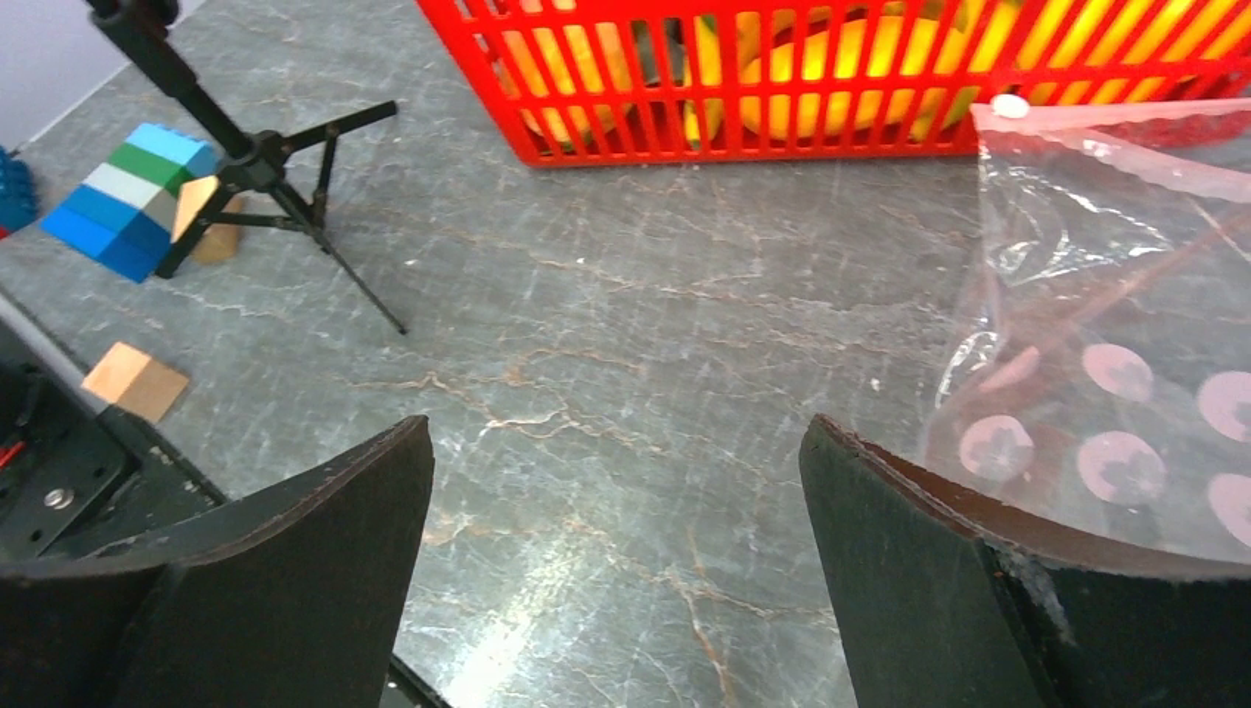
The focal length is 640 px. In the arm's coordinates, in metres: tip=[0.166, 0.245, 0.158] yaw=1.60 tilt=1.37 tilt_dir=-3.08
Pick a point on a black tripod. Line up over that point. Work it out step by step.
Black tripod: pixel (258, 170)
Going straight down, the gripper lands at: (674, 549)
Gap right in the picture ≈ -0.208 m
Gap up in the picture ≈ 0.190 m
Picture right, in the arm's axes = (cos(yaw), sin(yaw)) = (cos(1.60), sin(1.60)) = (-0.029, 1.000)
Picture up, in the arm's axes = (-sin(yaw), cos(yaw)) = (-1.000, -0.029)
Move = gap right * picture right + gap up * picture up = -0.208 * (-0.029, 1.000) + 0.190 * (-1.000, -0.029) = (-0.184, -0.214) m
New position = tip + move = (0.166, 0.245) + (-0.184, -0.214) = (-0.018, 0.031) m
Length of the move = sqrt((-0.184)^2 + (-0.214)^2) = 0.282 m
Lined up to begin with (within 0.02 m)? 0.282 >= 0.02, so no
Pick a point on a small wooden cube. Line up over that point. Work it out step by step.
Small wooden cube: pixel (127, 379)
Going straight down, the gripper lands at: (674, 549)
Gap right in the picture ≈ -0.285 m
Gap up in the picture ≈ 0.091 m
Picture right, in the arm's axes = (cos(yaw), sin(yaw)) = (cos(1.60), sin(1.60)) = (-0.029, 1.000)
Picture up, in the arm's axes = (-sin(yaw), cos(yaw)) = (-1.000, -0.029)
Move = gap right * picture right + gap up * picture up = -0.285 * (-0.029, 1.000) + 0.091 * (-1.000, -0.029) = (-0.083, -0.288) m
New position = tip + move = (0.166, 0.245) + (-0.083, -0.288) = (0.083, -0.043) m
Length of the move = sqrt((-0.083)^2 + (-0.288)^2) = 0.300 m
Lined up to begin with (within 0.02 m)? 0.300 >= 0.02, so no
